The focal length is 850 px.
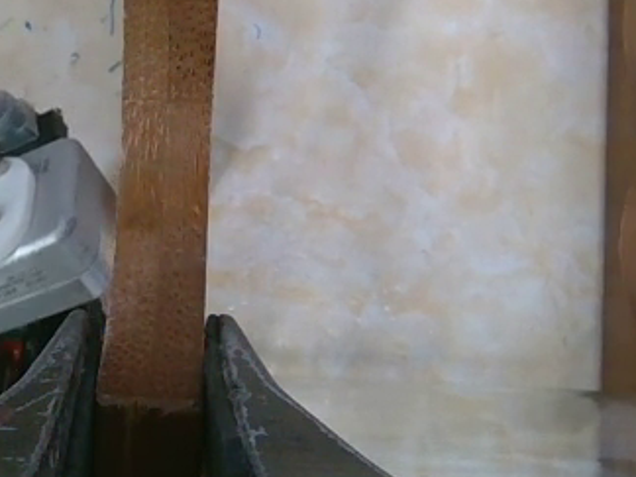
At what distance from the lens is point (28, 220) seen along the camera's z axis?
19.7 cm

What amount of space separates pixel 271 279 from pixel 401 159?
80mm

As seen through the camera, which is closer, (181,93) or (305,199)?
(181,93)

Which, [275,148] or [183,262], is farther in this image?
[275,148]

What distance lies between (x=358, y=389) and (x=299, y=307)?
1.77 inches

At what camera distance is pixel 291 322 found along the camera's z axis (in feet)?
1.253

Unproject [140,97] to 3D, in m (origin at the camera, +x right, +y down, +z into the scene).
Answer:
(-0.027, -0.021, 0.125)

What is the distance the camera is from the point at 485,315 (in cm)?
40.0

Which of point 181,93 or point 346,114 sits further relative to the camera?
point 346,114

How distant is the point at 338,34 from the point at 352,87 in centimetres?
2.5

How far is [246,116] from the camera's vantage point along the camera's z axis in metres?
0.381

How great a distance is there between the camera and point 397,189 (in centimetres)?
39.4

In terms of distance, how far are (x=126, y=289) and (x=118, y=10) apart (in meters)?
0.280

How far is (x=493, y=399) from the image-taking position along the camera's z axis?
399mm

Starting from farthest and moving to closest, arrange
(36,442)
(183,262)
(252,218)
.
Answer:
(252,218)
(183,262)
(36,442)

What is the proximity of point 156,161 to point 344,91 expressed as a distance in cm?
27.3

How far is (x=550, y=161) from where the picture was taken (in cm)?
40.8

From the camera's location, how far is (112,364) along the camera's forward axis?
0.390ft

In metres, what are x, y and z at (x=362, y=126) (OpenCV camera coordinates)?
(0.019, -0.051, 0.391)

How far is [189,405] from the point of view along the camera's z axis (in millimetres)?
119

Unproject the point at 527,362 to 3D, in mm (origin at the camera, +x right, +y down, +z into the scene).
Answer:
(92, 55, 403)

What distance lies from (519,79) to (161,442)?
1.068ft

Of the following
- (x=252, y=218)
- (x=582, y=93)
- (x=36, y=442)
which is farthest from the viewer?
(x=582, y=93)
